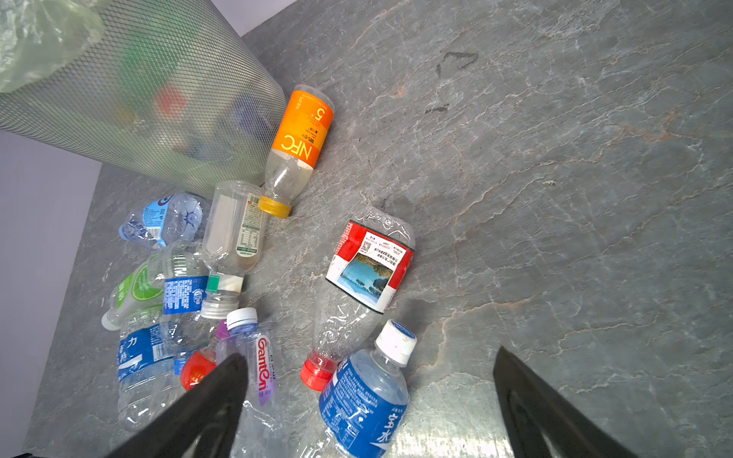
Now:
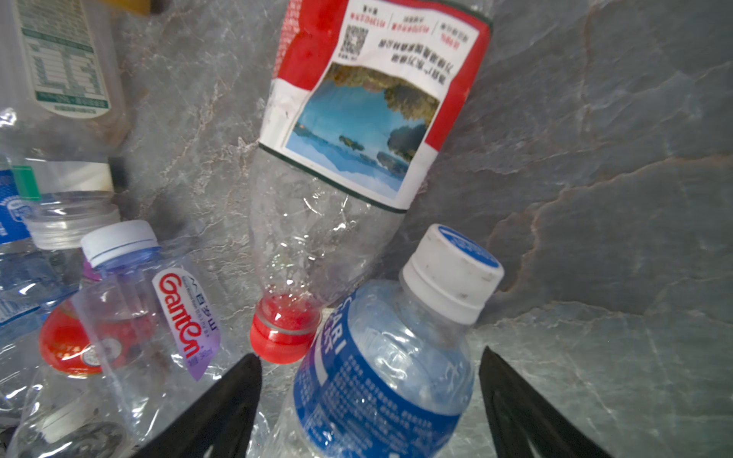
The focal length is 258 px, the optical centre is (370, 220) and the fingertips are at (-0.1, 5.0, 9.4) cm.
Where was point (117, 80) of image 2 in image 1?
[261, 240]
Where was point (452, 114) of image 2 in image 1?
[399, 275]
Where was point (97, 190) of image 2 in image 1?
[233, 290]
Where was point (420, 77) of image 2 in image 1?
[386, 262]
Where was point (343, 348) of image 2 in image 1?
[346, 366]
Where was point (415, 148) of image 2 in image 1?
[383, 286]
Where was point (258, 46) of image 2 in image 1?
[329, 235]
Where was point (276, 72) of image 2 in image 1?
[337, 252]
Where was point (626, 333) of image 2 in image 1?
[490, 393]
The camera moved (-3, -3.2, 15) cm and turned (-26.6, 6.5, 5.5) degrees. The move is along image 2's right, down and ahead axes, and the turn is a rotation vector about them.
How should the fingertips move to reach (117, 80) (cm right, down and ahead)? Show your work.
Match in image 1: (261, 240)
Lens distortion: small
Without the rotation = (261, 240) rotated by (26.6, -6.5, -5.5) degrees = (212, 126)
Parallax in x = 212 - 117 = 95 px
Pixels from centre = 212 - 370 = -158 px
Depth = (focal length * move right - pixels from centre * move ahead) / parallax = (258 * (-3) - (-158) * 15) / 95 = (-774 - (-2370)) / 95 = 1596 / 95 = 16.8 cm
Right of the camera ≈ -16.6 cm
Down from the camera ≈ -8.6 cm
From the fingertips = (right, down, depth) - fingertips = (-16.6, -8.6, 16.8) - (-0.1, 5.0, 9.4) = (-16.5, -13.6, 7.4) cm
Would the fingertips close on that exact spot? no
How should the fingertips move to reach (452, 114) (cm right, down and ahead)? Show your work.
Match in image 1: (399, 275)
Lens distortion: small
Without the rotation = (399, 275) rotated by (26.6, -6.5, -5.5) degrees = (369, 151)
Parallax in x = 369 - 452 = -83 px
Pixels from centre = 369 - 370 = -1 px
Depth = (focal length * move right - pixels from centre * move ahead) / parallax = (258 * (-3) - (-1) * 15) / (-83) = (-774 - (-15)) / (-83) = -759 / (-83) = 9.1 cm
Right of the camera ≈ 2.9 cm
Down from the camera ≈ -3.5 cm
From the fingertips = (right, down, depth) - fingertips = (2.9, -3.5, 9.1) - (-0.1, 5.0, 9.4) = (3.0, -8.5, -0.3) cm
Would the fingertips close on that exact spot? no
